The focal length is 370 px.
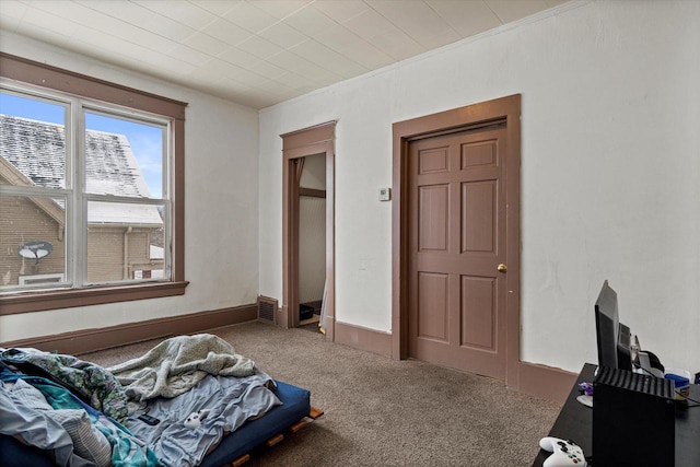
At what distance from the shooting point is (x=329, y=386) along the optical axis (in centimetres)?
297

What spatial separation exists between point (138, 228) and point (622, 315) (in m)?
4.47

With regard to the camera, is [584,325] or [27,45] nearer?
[584,325]

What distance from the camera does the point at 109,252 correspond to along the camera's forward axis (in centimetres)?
389

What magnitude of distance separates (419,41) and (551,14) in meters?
1.00

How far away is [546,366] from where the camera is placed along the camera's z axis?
2777mm

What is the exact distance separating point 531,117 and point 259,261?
3.71 metres

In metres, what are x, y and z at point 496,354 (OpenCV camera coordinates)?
(1.21, 1.00, 3.10)

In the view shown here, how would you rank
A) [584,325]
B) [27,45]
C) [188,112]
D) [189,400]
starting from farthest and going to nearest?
[188,112] → [27,45] → [584,325] → [189,400]

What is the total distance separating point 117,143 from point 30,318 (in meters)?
1.85

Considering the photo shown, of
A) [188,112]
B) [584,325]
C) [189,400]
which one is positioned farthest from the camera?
[188,112]

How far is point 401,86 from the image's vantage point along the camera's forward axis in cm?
364

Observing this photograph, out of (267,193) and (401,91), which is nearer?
(401,91)

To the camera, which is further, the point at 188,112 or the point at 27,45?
the point at 188,112

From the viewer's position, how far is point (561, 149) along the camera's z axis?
2723 mm

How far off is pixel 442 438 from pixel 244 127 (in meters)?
4.28

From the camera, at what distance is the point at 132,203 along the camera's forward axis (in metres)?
4.06

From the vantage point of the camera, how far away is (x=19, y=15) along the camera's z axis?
9.64 feet

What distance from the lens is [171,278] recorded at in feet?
14.2

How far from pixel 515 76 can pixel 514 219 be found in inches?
44.3

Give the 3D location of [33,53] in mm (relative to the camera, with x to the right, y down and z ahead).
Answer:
(-2813, -1603, 3328)

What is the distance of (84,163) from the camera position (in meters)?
3.69

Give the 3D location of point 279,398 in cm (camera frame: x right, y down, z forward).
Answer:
(-42, 99, 224)
